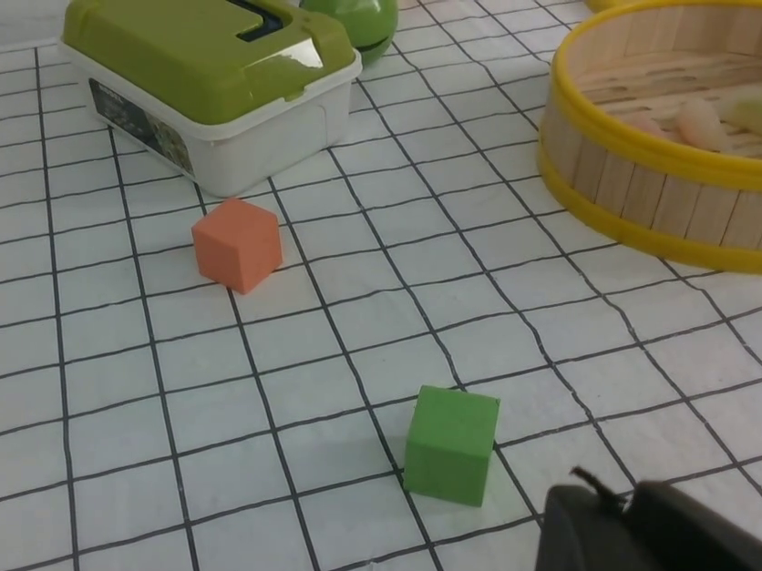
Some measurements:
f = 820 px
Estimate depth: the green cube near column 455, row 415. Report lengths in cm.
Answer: 34.8
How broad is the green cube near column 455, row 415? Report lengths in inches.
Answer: 1.3
